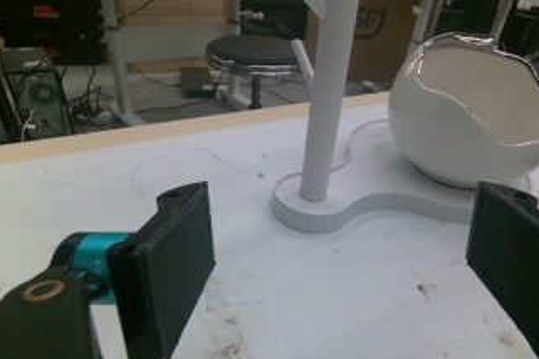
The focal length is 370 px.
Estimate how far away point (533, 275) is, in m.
0.079
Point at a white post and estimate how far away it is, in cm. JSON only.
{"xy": [336, 26], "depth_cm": 20.0}
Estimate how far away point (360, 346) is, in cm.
18.6
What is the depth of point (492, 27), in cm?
273.4
